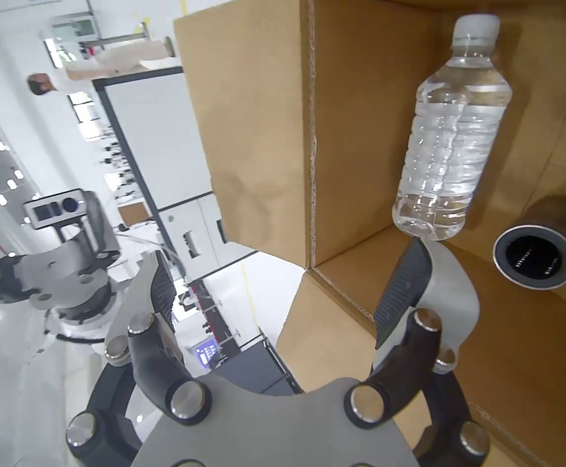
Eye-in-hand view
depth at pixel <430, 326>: 3 in
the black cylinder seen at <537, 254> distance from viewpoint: 7 in
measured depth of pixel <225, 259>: 39 in
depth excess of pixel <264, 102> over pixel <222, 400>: 5 in
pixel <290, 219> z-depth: 9 in
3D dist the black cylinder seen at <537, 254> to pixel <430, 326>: 7 in
